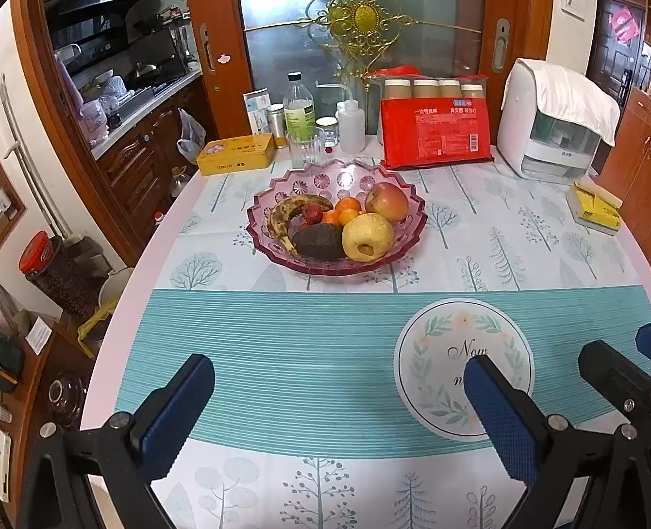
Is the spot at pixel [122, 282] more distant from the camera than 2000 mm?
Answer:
No.
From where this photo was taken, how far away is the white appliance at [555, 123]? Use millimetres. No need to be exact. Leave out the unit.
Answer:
467
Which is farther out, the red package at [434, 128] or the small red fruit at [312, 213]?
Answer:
red package
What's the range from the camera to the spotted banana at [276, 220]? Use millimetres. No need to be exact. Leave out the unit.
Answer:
454
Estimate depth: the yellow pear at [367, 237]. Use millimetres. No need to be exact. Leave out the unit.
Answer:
382
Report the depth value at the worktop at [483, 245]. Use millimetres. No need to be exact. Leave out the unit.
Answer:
473
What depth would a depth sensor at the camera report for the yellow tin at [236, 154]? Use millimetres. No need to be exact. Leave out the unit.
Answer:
651
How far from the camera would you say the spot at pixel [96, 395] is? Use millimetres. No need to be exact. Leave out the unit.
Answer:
335
